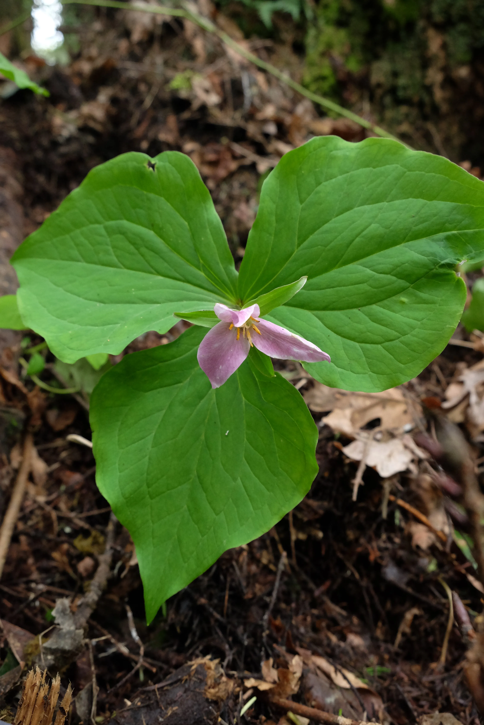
From the camera's point of view, is the green sepal at (277, 296) or the point at (14, 562) farther away? Answer: the point at (14, 562)
Along the viewing direction, how far away is the dry brown leaf at (363, 409)? Round it. Answer: Its depth is about 12 in.
Depth check: which is nearer the camera, the point at (36, 585) or the point at (39, 189)? Answer: I'd say the point at (36, 585).
Let me know the depth of the point at (203, 251). Round it. Answer: About 9 in from the camera.
If you stretched a string from the large green leaf at (195, 460) straight to the green sepal at (277, 296), how long would it be? Round it. Answer: Roughly 3 in.
Work out how far the point at (39, 189) is from the dry brown leaf at (363, 409). Round it. Answer: 13 in
Let me know the depth of the large green leaf at (195, 460). Round it. Answer: About 8 in.
Kindly provide the distance between the point at (36, 585) and the point at (203, 251). Round it. Answer: That's roughly 8 in.
